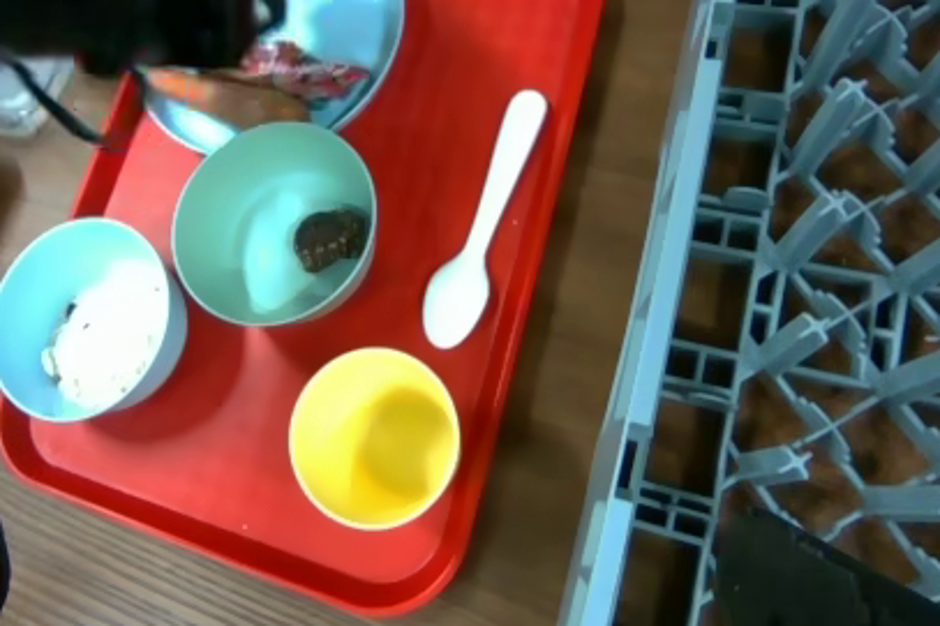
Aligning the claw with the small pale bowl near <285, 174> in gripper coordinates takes 4.8 centimetres left and 6.5 centimetres down.
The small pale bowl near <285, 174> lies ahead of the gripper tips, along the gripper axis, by 35.7 centimetres.
